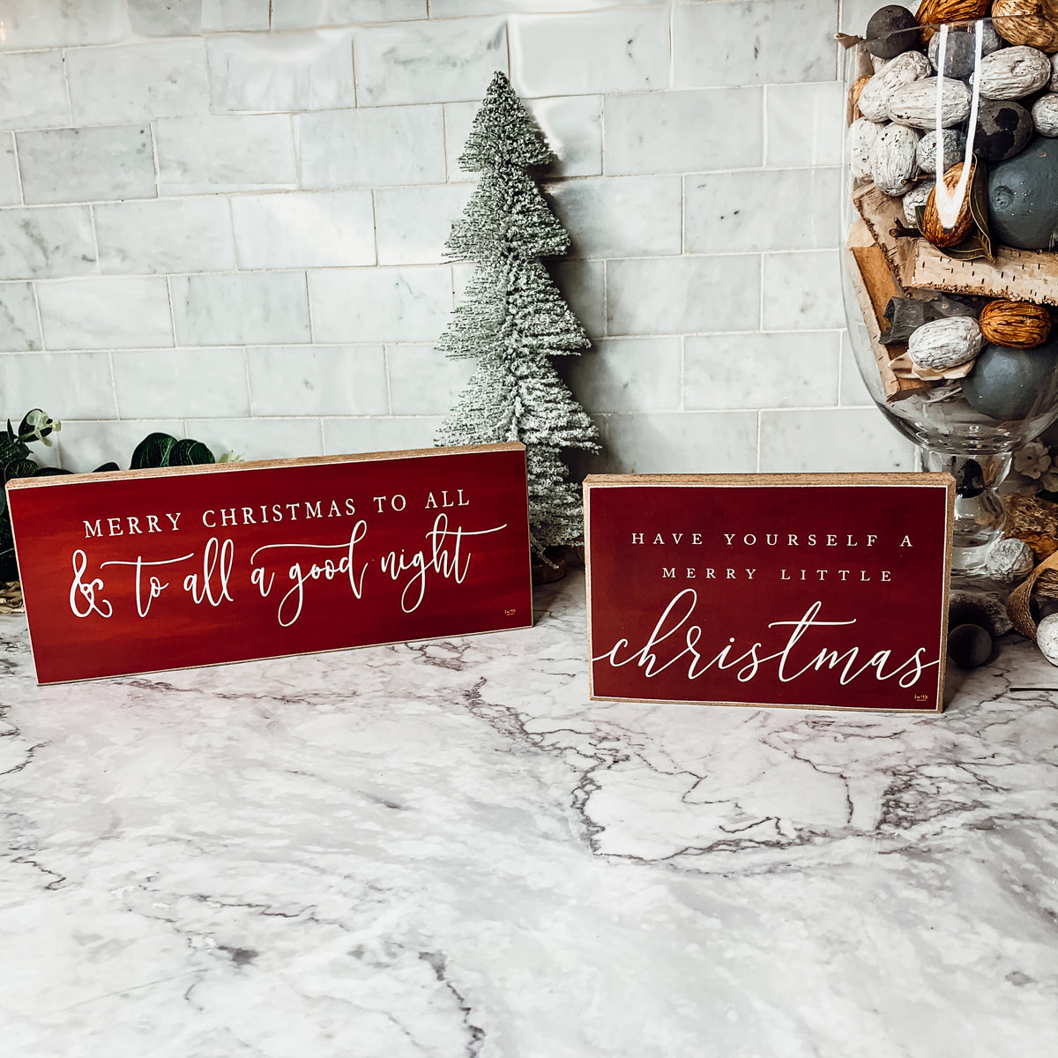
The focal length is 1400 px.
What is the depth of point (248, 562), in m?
1.03
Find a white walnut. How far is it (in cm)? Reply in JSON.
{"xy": [925, 102], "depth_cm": 89.8}
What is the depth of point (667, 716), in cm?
95.2
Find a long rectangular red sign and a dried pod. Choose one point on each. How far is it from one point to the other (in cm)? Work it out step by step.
Long rectangular red sign: at (270, 559), depth ≈ 103.6 cm
Dried pod: at (961, 220), depth ≈ 90.7 cm
Gap in the image plane ≈ 52.1 cm
Depth gap = 103.6 - 90.7 = 12.9 cm
Distance = √(gap in the image plane² + depth gap²) = √(52.1² + 12.9²) = 53.7 cm
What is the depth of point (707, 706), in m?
0.96
